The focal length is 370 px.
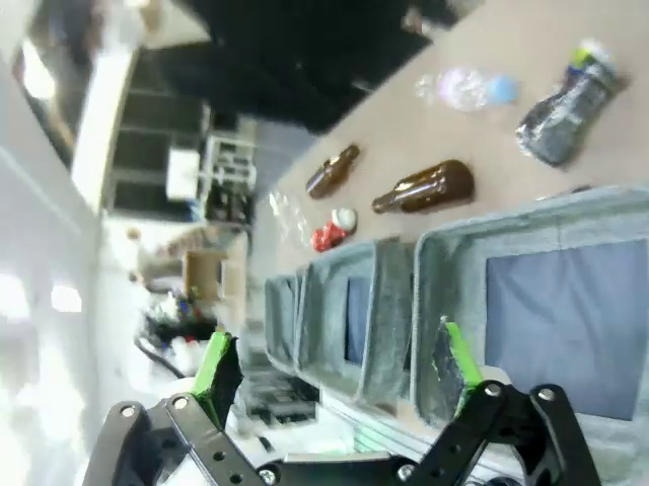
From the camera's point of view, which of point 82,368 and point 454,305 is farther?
point 82,368

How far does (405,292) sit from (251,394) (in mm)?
2344

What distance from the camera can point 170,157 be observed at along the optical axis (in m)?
4.953

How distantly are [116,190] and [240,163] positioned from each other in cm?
191.3

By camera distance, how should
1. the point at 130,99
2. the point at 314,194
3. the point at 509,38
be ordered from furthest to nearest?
the point at 130,99 → the point at 314,194 → the point at 509,38

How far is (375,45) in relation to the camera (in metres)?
0.881

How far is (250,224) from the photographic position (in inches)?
176.87

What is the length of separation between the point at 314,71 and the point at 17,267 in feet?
9.613

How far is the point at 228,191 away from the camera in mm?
4713

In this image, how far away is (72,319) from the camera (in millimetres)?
3552

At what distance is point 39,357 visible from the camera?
99.90 inches

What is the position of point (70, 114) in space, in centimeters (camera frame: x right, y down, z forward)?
(-350.4, -188.0, 401.1)

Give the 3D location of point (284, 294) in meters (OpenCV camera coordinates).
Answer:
(-0.114, 0.120, 1.031)

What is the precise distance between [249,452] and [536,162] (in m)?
0.940

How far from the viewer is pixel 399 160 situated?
0.603 meters

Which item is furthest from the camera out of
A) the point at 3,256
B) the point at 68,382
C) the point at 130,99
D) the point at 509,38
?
the point at 130,99

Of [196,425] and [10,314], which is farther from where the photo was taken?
[10,314]

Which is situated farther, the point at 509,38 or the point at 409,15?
the point at 409,15

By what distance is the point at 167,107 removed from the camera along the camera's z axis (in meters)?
4.860

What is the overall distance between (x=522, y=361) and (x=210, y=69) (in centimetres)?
91.4

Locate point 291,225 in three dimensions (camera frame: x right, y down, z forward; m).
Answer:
(-0.098, -0.076, 1.075)

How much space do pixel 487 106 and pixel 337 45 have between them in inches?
23.16

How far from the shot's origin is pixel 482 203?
432 millimetres
